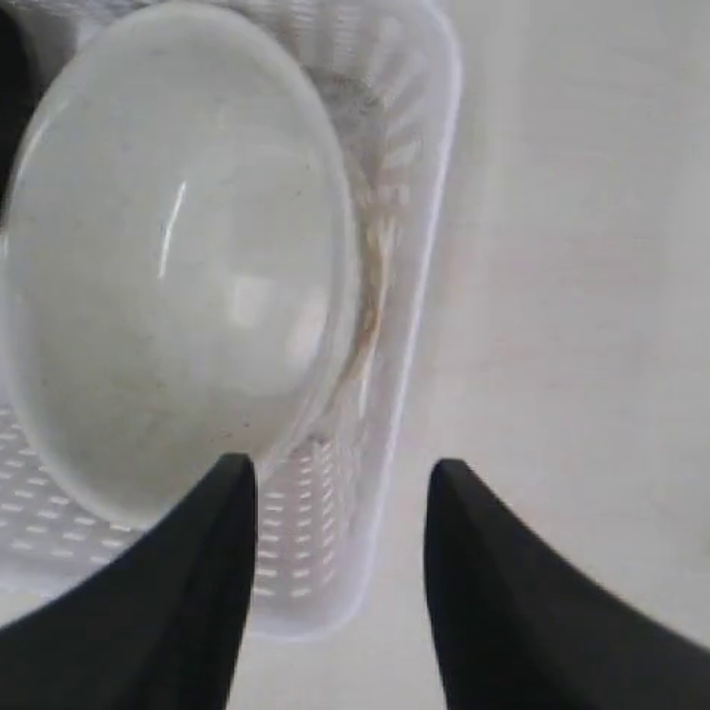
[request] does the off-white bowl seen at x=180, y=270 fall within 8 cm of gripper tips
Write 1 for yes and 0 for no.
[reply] 0
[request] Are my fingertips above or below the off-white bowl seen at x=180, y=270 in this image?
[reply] below
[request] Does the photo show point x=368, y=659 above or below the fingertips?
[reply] below
